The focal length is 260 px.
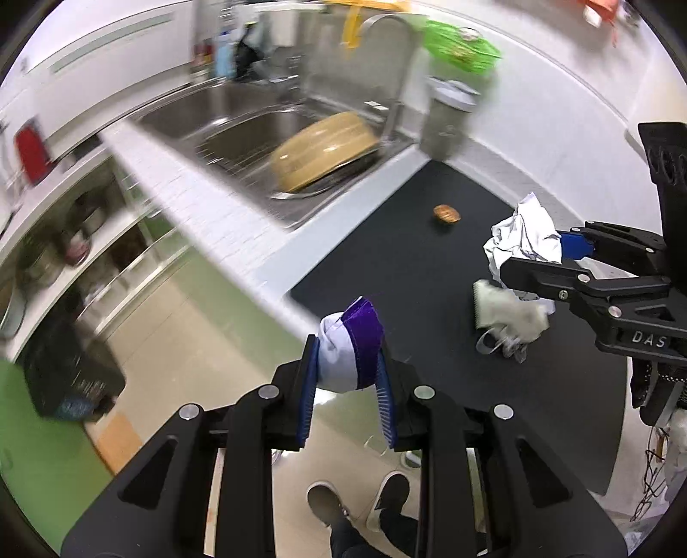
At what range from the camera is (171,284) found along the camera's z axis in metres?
1.116

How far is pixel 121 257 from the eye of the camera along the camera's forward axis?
92.8 centimetres

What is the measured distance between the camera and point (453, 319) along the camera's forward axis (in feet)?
0.955

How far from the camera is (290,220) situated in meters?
0.331

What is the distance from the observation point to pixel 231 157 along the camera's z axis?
0.532 m

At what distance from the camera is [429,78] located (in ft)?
1.242

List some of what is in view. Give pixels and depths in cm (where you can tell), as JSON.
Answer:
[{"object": "steel sink", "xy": [241, 133], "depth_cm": 51.6}, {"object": "small brown nutshell", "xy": [447, 213], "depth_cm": 37.1}, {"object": "purple-and-white wad", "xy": [350, 348], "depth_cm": 10.8}, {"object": "pale snack wrapper", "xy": [507, 309], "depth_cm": 27.9}, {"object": "yellow colander", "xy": [322, 150], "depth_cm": 35.7}, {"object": "dark bin", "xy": [69, 378]}]

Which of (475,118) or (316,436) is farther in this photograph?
(316,436)

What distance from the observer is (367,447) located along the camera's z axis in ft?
2.889

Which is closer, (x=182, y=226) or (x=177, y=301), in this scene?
(x=182, y=226)

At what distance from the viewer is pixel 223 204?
0.335m

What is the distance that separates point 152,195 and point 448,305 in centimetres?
46.8

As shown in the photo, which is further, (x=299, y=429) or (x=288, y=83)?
(x=288, y=83)

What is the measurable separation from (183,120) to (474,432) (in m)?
1.000

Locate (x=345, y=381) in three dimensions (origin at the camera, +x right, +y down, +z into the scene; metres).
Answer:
(0.001, 0.045, 0.110)

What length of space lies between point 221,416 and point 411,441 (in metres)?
0.060

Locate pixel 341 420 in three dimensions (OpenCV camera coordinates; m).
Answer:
(-0.003, 0.527, 0.878)

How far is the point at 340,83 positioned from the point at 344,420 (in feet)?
3.595
